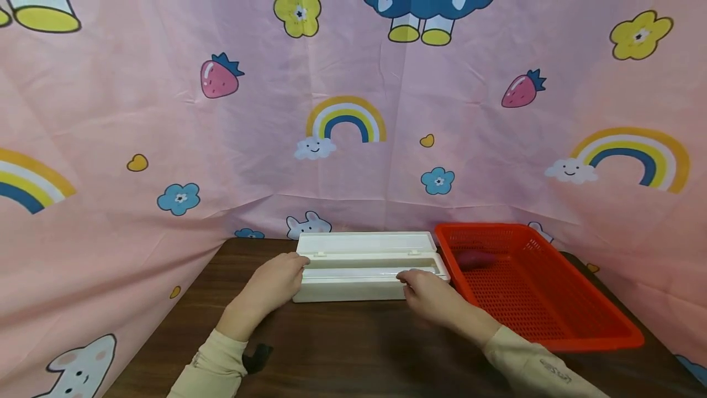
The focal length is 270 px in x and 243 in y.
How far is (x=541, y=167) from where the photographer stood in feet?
2.129

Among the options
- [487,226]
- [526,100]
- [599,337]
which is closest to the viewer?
[599,337]

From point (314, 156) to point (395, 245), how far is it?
316 mm

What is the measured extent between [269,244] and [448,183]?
0.532 meters

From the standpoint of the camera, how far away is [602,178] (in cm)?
57.7

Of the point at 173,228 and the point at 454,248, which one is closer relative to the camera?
the point at 173,228

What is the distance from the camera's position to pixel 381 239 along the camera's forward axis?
66.9 centimetres

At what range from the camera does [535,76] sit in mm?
547

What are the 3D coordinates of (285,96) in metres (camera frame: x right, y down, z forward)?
(-0.165, -0.240, 0.563)

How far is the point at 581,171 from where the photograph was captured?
1.975 ft

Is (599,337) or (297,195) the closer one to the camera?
(599,337)

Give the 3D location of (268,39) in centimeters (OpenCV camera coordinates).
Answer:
(-17.7, -32.7, 49.4)

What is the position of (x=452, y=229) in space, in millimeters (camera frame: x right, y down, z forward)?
(228, 88, 681)

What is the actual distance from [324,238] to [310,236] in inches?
1.38

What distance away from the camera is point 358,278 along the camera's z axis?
55.3 centimetres

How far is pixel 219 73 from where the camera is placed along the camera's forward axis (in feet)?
1.711

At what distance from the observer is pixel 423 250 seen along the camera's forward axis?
2.084 ft

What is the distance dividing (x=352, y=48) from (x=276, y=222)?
51.6 centimetres

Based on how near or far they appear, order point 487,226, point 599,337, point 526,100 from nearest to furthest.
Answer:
point 599,337 < point 526,100 < point 487,226

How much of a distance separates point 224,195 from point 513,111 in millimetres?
698

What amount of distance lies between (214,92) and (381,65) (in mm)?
339

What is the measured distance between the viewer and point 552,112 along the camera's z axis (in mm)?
581

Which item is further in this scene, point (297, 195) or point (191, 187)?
point (297, 195)
